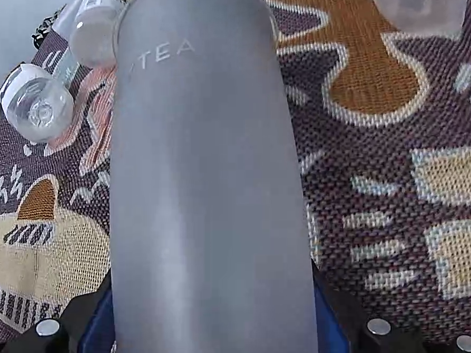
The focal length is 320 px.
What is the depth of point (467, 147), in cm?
10.8
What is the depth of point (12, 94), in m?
0.261
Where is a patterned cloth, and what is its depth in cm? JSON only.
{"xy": [467, 167], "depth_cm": 10.5}
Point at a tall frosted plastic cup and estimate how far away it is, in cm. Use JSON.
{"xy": [212, 285], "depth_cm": 8.1}
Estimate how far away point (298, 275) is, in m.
0.088
